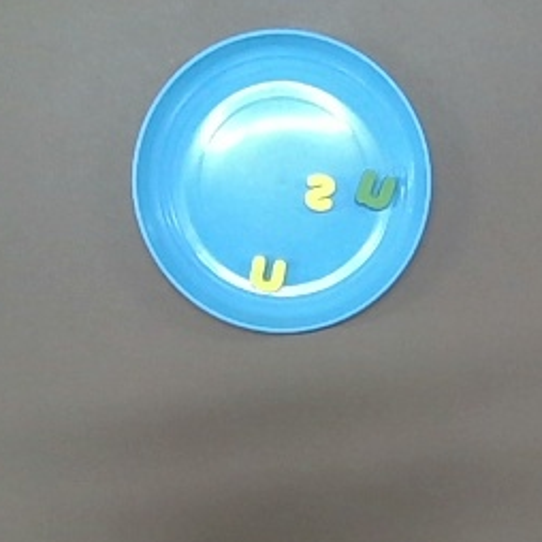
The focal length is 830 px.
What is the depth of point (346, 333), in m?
0.59
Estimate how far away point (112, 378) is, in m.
0.59
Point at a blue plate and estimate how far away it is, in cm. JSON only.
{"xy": [280, 173], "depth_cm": 56.4}
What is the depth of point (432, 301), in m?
0.59
